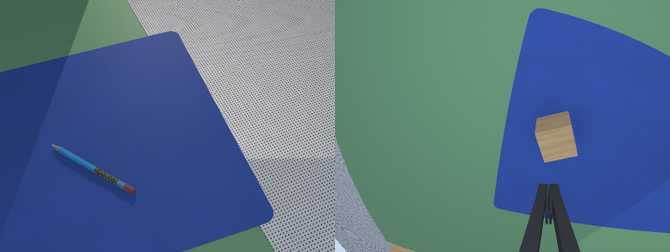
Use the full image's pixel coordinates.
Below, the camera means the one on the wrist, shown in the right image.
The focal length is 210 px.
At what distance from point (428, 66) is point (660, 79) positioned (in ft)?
1.11

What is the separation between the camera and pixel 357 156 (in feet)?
1.42

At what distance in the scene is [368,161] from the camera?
1.413 feet

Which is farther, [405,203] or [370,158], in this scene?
[405,203]

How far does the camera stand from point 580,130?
29.8 centimetres

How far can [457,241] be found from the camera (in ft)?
1.67

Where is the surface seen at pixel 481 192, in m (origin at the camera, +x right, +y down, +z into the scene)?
(-0.044, 0.127, 0.397)

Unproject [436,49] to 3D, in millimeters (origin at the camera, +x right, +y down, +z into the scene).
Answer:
(-98, -112, 287)

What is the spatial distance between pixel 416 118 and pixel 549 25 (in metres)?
0.26

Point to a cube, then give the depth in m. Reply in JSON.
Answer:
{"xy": [555, 137], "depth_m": 0.260}

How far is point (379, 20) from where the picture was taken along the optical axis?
0.28m

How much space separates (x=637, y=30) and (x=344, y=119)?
0.56 m

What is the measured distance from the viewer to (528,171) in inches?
13.82

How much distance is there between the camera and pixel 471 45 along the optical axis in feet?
0.91

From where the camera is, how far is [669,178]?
297 millimetres

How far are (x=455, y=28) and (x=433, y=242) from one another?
56.2 centimetres
